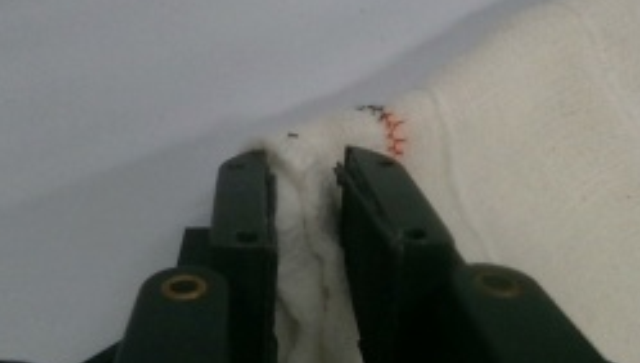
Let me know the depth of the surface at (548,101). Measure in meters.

The camera is 0.119 meters from the surface at (548,101).

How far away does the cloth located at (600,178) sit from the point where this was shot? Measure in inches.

Approximately 4.5 inches.

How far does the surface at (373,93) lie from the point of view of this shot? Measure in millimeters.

The surface at (373,93) sits about 138 millimeters away.

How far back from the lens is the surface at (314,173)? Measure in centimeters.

Its depth is about 9.5 centimeters.

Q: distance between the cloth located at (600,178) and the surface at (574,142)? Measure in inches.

Around 0.3 inches.

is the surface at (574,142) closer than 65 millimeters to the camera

no

